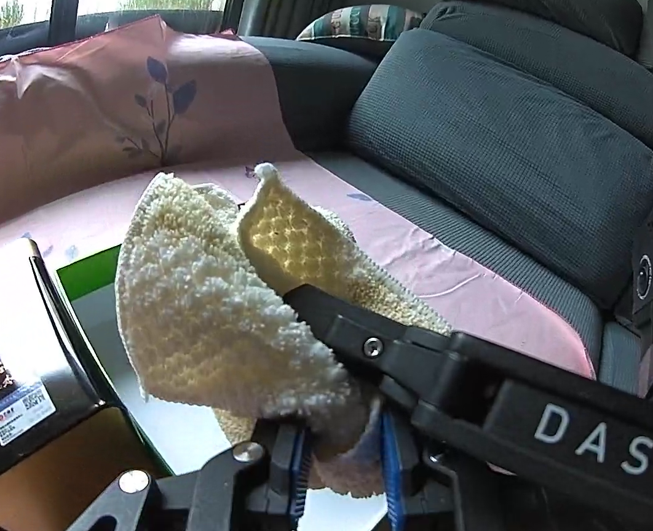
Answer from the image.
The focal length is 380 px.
Of the pair the surface at [243, 467] and the surface at [294, 224], the one farther out is the surface at [294, 224].
Measured from the camera, the farther of the surface at [118, 249] and the surface at [468, 117] is the surface at [468, 117].
The segment joining the surface at [118, 249] and the surface at [593, 7] has a length of 1035 millimetres.
By my estimate, the surface at [474, 280] is 493 millimetres from the camera.
In camera coordinates, the surface at [173, 152] has a depth of 562 millimetres.
The surface at [593, 7] sits 564 millimetres from the camera.
